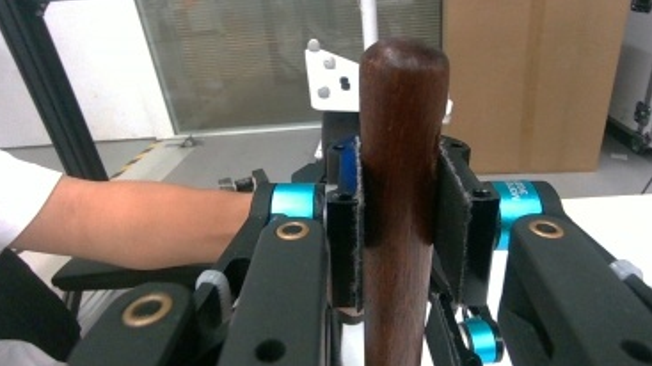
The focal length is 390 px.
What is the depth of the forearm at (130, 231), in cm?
36.2
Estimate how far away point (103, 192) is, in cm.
36.1
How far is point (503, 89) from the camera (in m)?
1.703
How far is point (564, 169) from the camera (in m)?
1.843
